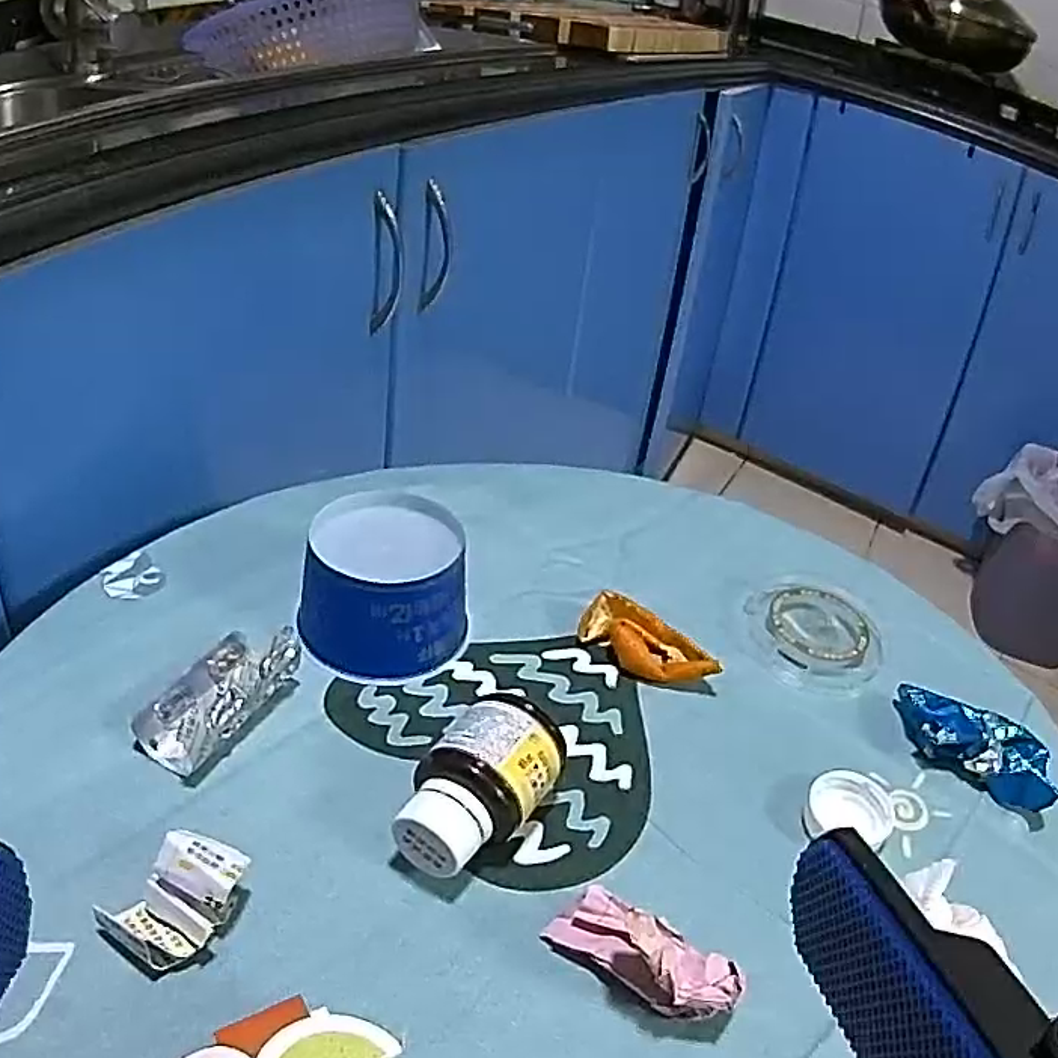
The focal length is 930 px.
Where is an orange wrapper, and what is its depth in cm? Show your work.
Pixel: (644, 642)
Edge pixels: (586, 606), (696, 683)
Apparent size = sqrt((696 - 586)^2 + (683 - 606)^2) = 134 px
Real size ≈ 6.5 cm
Depth = focal length * real size / apparent size = 930 * 6.5 / 134 = 45.1 cm
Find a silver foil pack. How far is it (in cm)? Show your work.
Pixel: (211, 700)
Edge pixels: (151, 761), (293, 633)
Apparent size = sqrt((293 - 151)^2 + (761 - 633)^2) = 191 px
Real size ≈ 8.0 cm
Depth = focal length * real size / apparent size = 930 * 8.0 / 191 = 39.0 cm
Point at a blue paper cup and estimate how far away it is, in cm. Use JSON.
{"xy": [383, 606], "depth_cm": 39.3}
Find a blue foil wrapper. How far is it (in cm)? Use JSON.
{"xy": [969, 749], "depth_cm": 36.9}
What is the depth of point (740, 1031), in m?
0.28
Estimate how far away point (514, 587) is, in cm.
47.3
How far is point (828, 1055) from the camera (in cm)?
27.5
